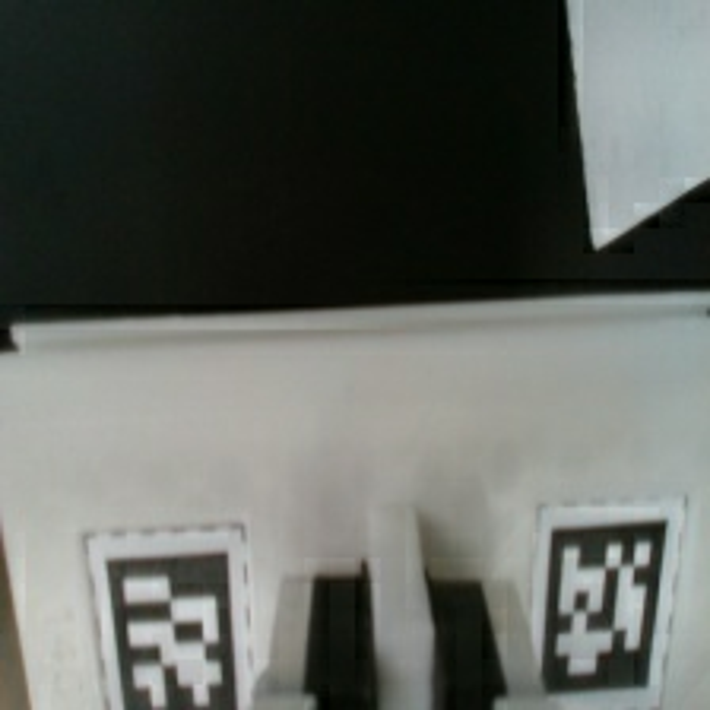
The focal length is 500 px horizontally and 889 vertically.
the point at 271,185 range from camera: 0.123 m
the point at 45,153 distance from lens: 0.117 m
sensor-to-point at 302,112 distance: 0.121 m
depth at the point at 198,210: 0.123 m
